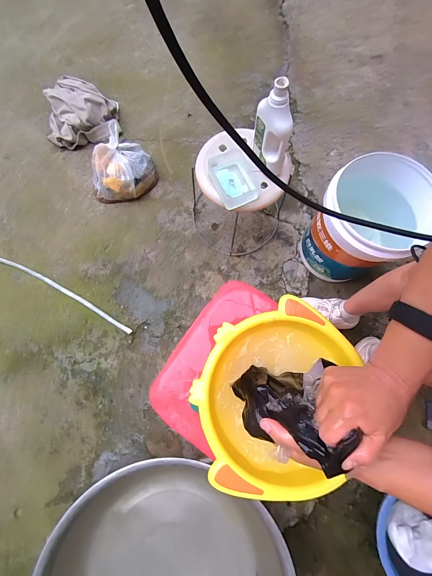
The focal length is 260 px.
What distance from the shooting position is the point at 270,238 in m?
1.056

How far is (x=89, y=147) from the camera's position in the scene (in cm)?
114.0

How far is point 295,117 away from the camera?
121.8cm

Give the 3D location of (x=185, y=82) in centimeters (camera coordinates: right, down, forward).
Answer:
(-14.0, -94.6, 120.1)

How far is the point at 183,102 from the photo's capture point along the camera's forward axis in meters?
1.229

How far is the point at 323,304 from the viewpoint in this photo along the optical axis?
88.2cm

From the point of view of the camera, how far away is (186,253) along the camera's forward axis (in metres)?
1.047

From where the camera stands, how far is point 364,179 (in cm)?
80.1

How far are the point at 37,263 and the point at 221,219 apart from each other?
0.742 m

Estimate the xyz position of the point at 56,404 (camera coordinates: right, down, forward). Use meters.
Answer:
(-0.546, 0.397, 0.889)

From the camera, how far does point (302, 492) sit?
1.197 ft

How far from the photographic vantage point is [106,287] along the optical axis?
100.5 centimetres

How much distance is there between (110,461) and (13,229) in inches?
37.21

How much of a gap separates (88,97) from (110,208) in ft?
1.547

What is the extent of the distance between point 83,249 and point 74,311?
24.9 centimetres

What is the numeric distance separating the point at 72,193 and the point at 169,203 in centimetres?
40.9

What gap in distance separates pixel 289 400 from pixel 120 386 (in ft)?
2.480

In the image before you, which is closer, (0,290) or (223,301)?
(223,301)

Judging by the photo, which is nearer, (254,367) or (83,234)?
(254,367)

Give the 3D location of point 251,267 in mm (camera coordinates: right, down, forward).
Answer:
(140, -81, 1023)

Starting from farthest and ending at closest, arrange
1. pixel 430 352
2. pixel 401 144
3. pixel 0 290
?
pixel 401 144 > pixel 0 290 > pixel 430 352

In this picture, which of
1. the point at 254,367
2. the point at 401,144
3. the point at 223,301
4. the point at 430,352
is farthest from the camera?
the point at 401,144

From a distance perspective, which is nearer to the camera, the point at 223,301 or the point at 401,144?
the point at 223,301
